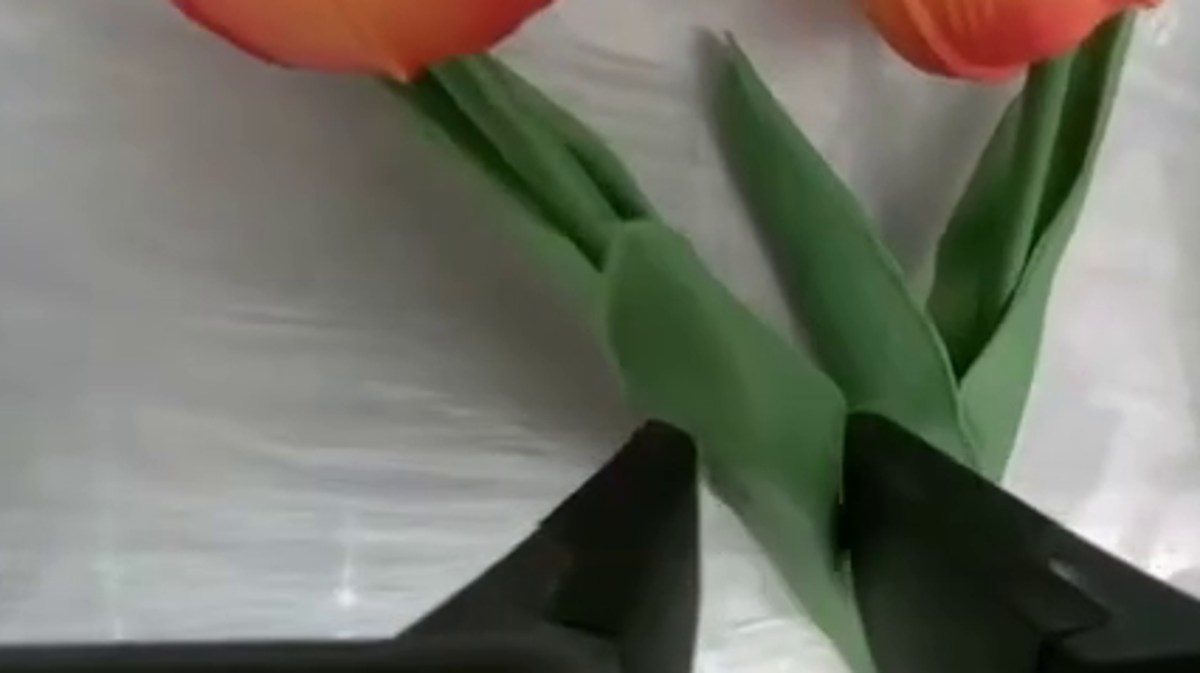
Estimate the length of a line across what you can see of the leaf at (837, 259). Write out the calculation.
Physical span ≈ 1.2 cm
Opposite edges: (787, 289), (877, 237)
Span in pixels = √((877 - 787)² + (289 - 237)²) = 104 px
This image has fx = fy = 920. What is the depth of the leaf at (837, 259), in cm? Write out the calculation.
Depth = focal length · physical span / span in pixels = 920 · 1.2 / 104 = 10.6 cm
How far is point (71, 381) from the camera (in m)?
0.083
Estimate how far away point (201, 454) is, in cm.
9.0
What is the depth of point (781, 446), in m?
0.100
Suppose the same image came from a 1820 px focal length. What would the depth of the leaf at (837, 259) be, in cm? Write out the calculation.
Depth = focal length · physical span / span in pixels = 1820 · 1.2 / 104 = 21.0 cm
